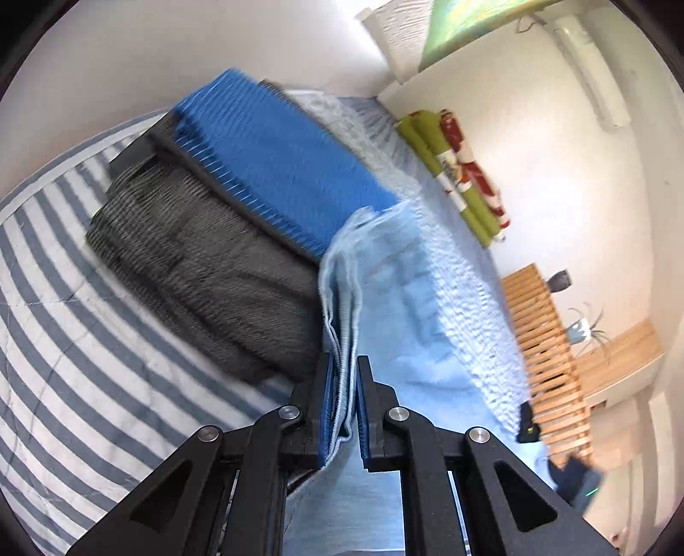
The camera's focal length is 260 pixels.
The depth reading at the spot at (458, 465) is 6 centimetres.
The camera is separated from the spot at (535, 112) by 105 centimetres.
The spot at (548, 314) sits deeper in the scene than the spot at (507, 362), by 45 centimetres.
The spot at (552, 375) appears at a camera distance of 99 centimetres.
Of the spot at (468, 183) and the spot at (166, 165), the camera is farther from the spot at (468, 183).
